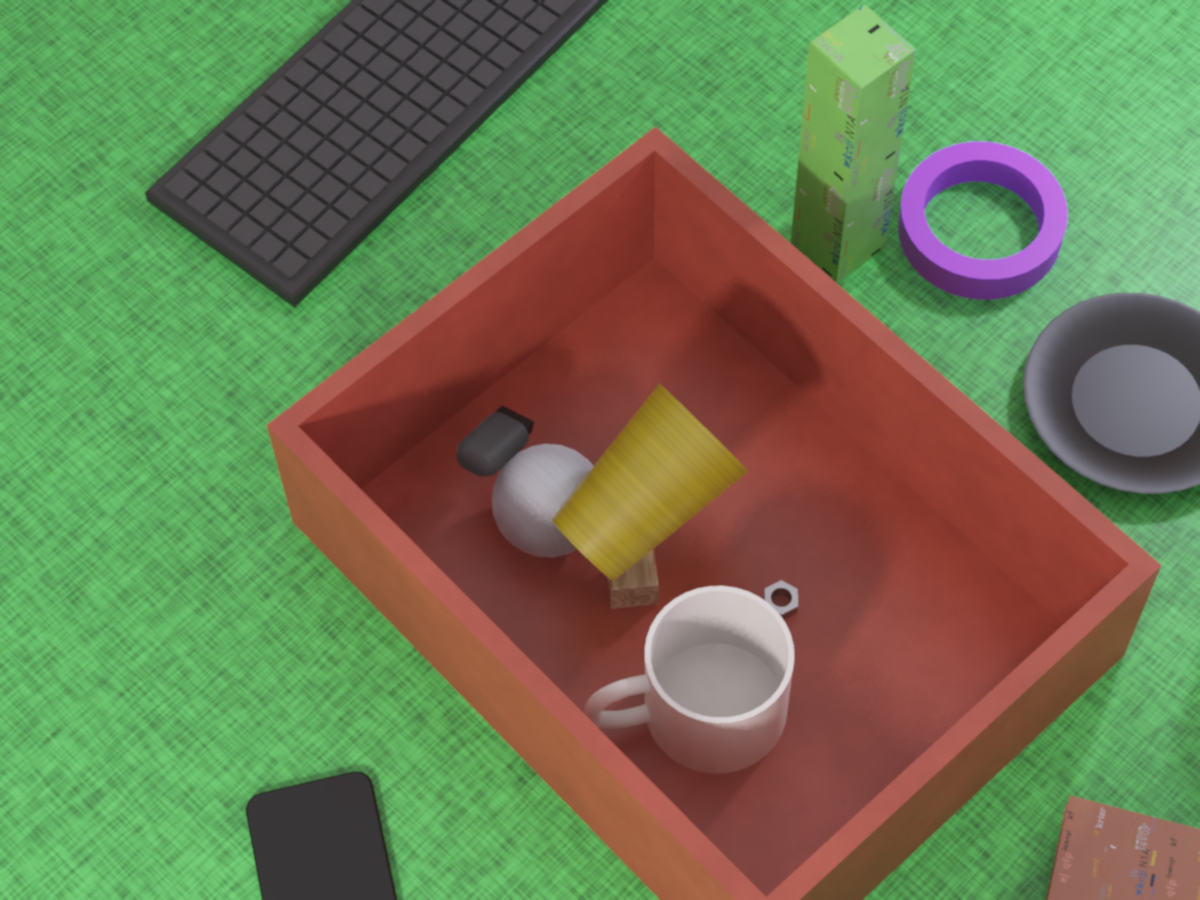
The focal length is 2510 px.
Looking through the camera, pixel (332, 47) is about 1.67 m away.
In this image, the depth of the cup near (646, 485) is roughly 1.40 m.
From the lens, the nut near (786, 592) is about 1.48 m away.
The distance of the plate near (1120, 391) from the nut near (786, 592) is about 0.25 m.
Between pixel (38, 301) and pixel (687, 828), the object deeper in the scene is pixel (38, 301).
Pixel (532, 522) appears at a camera distance of 1.45 m.
